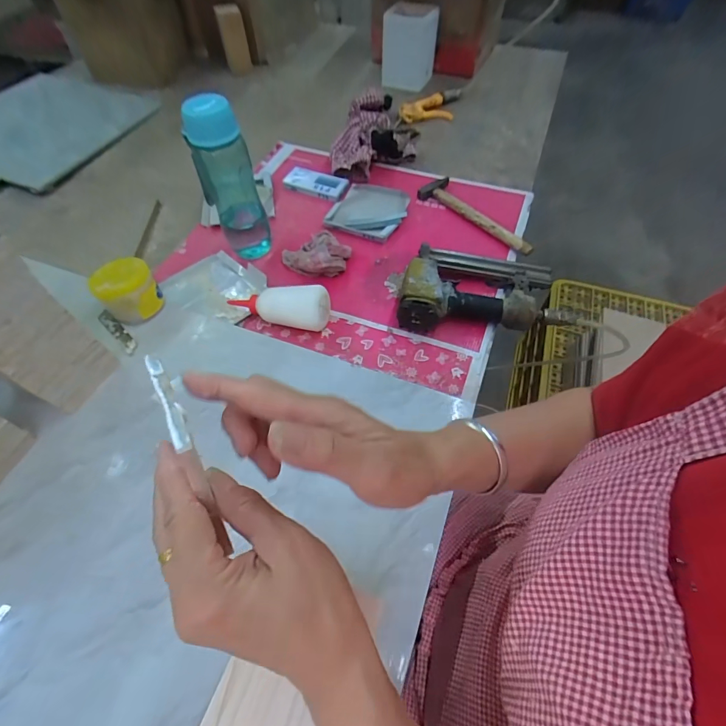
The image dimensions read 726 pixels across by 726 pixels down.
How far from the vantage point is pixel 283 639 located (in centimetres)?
18.1

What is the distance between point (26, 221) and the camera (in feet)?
2.45

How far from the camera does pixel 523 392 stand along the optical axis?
108.5 centimetres

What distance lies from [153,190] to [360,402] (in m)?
0.66

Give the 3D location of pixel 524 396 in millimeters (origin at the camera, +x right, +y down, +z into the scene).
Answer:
(458, 96, 1088)

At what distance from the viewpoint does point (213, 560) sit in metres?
0.18

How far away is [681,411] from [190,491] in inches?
10.62

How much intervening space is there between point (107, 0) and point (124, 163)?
1.368 feet

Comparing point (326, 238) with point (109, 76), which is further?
point (109, 76)

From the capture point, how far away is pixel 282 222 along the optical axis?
0.74 metres

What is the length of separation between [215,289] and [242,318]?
0.09 meters

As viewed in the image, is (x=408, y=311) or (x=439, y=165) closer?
(x=408, y=311)

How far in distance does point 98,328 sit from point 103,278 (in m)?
0.08

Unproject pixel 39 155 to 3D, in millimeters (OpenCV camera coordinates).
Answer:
(-713, -458, 846)

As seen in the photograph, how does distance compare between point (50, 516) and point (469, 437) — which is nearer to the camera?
point (469, 437)

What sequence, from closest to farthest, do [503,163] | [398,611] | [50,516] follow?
[398,611], [50,516], [503,163]

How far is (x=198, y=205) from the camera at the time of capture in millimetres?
720

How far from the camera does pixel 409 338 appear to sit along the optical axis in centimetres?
56.5

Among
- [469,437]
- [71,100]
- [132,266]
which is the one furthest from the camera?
[71,100]

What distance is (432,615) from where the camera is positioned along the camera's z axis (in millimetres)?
443

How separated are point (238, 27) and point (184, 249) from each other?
75.1 cm

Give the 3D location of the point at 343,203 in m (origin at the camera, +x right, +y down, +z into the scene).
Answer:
(-0.038, -0.304, 0.731)

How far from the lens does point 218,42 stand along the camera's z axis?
3.618 feet
